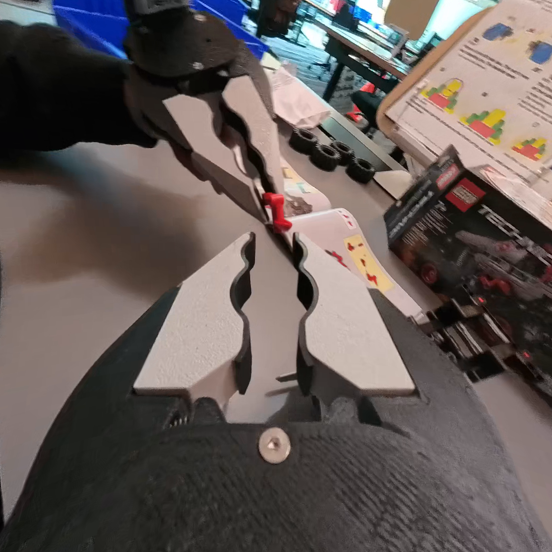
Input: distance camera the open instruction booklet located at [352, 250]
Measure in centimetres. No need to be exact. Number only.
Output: 35
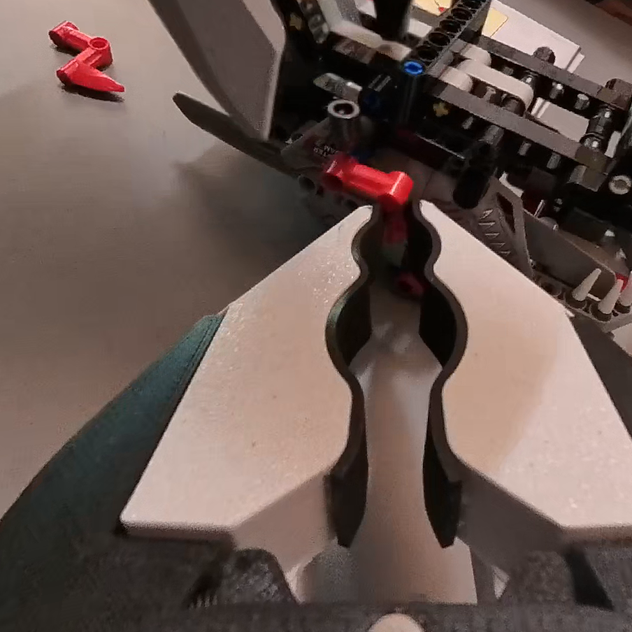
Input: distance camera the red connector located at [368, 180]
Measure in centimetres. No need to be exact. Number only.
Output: 14
